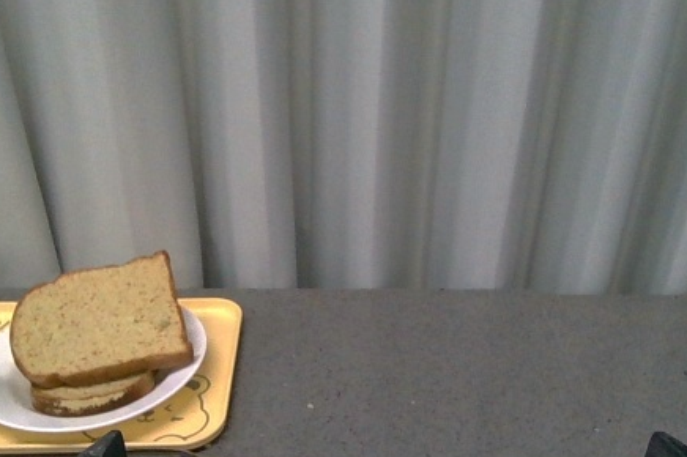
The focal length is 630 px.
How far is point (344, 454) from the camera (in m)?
0.50
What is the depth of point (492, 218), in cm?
69.7
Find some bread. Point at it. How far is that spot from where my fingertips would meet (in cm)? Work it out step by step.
Where the fingertips would meet: at (370, 447), depth: about 10.0 cm
Bread: at (90, 326), depth: about 51.3 cm
Forward = object depth - fingertip depth = 51.3 - 10.0 = 41.3 cm
Right of the fingertips: about -19.6 cm
Down from the fingertips: about -0.6 cm
Straight-line distance = sqrt(forward^2 + right^2 + down^2) = sqrt(41.3^2 + (-19.6)^2 + (-0.6)^2) = 45.7 cm
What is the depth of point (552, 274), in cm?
75.8
